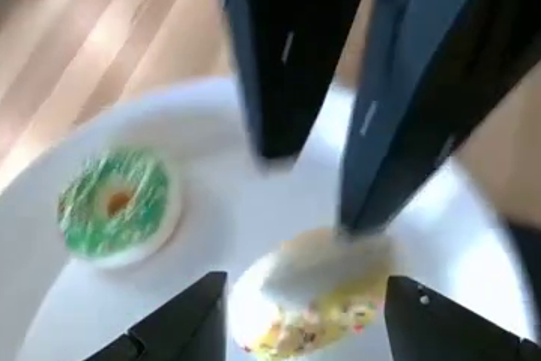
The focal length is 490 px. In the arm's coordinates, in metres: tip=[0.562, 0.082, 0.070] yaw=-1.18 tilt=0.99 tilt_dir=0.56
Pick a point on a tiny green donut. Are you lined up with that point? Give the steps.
Tiny green donut: at (116, 197)
Where the gripper would land if lowered straight down: (318, 301)
Error right in the picture ≈ -0.075 m
Error up in the picture ≈ 0.060 m
Picture right, in the arm's axes = (cos(yaw), sin(yaw)) = (cos(-1.18), sin(-1.18)) = (0.381, -0.925)
Picture up, in the arm's axes = (-sin(yaw), cos(yaw)) = (0.925, 0.381)
Move = error right × picture right + error up × picture up = -0.075 × (0.381, -0.925) + 0.060 × (0.925, 0.381) = (0.027, 0.092) m
New position = tip + move = (0.562, 0.082) + (0.027, 0.092) = (0.589, 0.174) m
Length of the move = √(0.027² + 0.092²) = 0.096 m
Lined up (within 0.02 m)? 0.096 ≥ 0.02, so no
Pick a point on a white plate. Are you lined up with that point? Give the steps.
White plate: at (26, 309)
Where the gripper would land if lowered straight down: (318, 301)
Error right in the picture ≈ -0.113 m
Error up in the picture ≈ 0.027 m
Picture right, in the arm's axes = (cos(yaw), sin(yaw)) = (cos(-1.18), sin(-1.18)) = (0.381, -0.925)
Picture up, in the arm's axes = (-sin(yaw), cos(yaw)) = (0.925, 0.381)
Move = error right × picture right + error up × picture up = -0.113 × (0.381, -0.925) + 0.027 × (0.925, 0.381) = (-0.018, 0.115) m
New position = tip + move = (0.562, 0.082) + (-0.018, 0.115) = (0.544, 0.197) m
Length of the move = √((-0.018)² + 0.115²) = 0.116 m
Lined up (within 0.02 m)? 0.116 ≥ 0.02, so no
